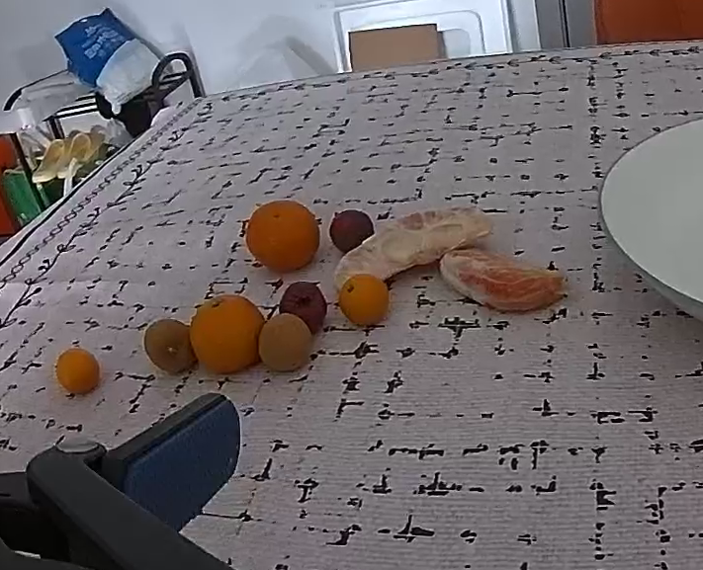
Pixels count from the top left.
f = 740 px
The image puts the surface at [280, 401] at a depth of 33cm.
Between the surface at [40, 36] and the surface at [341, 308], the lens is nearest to the surface at [341, 308].
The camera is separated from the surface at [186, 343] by 37cm.
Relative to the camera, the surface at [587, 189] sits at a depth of 42cm.
